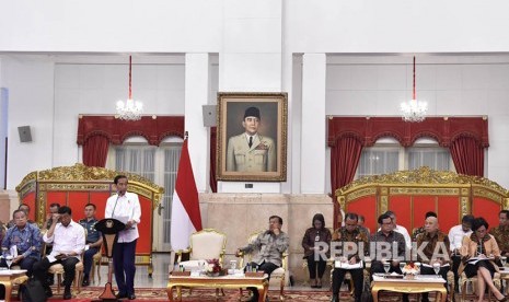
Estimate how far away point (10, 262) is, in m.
11.996
